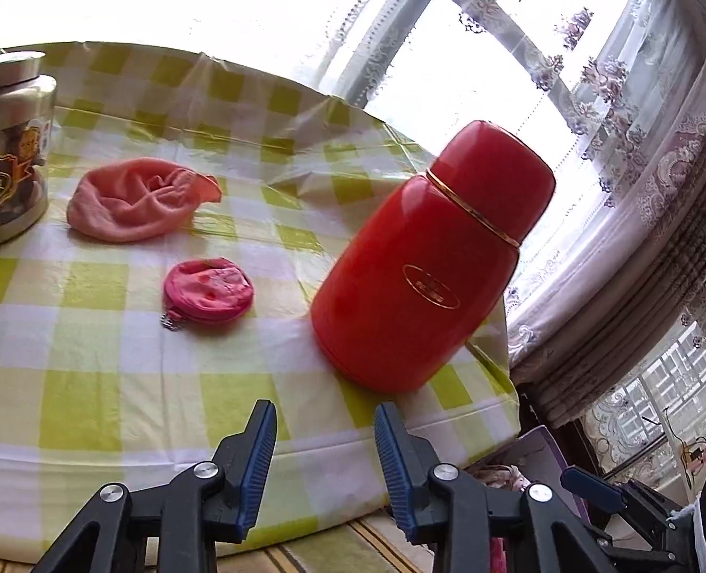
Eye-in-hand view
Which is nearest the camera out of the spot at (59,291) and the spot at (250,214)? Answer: the spot at (59,291)
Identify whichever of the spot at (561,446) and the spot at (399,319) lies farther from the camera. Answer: the spot at (561,446)
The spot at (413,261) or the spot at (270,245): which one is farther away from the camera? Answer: the spot at (270,245)
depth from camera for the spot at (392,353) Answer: about 24.3 centimetres
